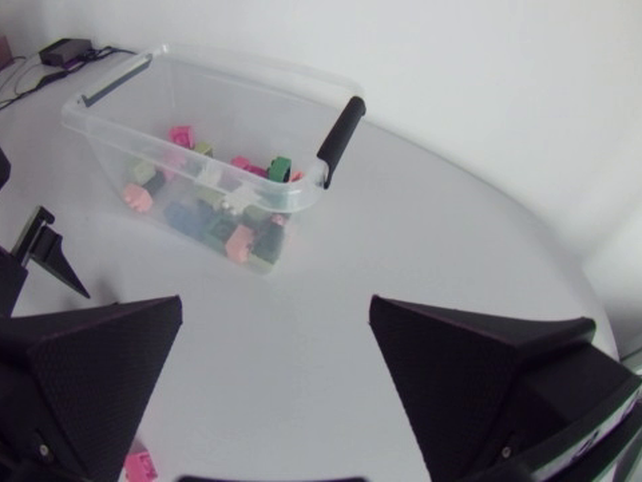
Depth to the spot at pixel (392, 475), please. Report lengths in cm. Roughly 24.5 cm from the viewpoint.
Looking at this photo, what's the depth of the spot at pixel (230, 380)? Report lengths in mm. Maybe 276 mm.
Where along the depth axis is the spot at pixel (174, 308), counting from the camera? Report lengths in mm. It's about 91 mm away.
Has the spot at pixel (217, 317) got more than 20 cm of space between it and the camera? Yes
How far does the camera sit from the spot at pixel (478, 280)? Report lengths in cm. It's 40.1 cm away.
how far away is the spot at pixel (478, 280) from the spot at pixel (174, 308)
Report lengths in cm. Just about 41.8 cm.
